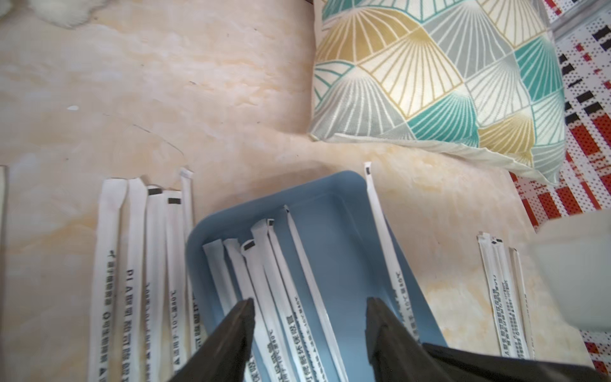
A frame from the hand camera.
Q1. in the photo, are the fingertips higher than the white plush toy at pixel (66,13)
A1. no

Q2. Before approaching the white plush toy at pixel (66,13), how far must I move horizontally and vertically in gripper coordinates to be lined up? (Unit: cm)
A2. left: 21.1 cm, up: 13.1 cm

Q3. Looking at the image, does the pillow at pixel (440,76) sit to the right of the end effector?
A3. yes

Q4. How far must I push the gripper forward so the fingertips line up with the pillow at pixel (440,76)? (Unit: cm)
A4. around 16.7 cm

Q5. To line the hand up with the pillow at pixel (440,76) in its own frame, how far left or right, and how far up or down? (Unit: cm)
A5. right: 12.6 cm, up: 8.5 cm

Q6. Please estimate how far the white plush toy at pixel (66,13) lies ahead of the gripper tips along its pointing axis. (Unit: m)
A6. around 0.170 m

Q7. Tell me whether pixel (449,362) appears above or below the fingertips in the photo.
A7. below

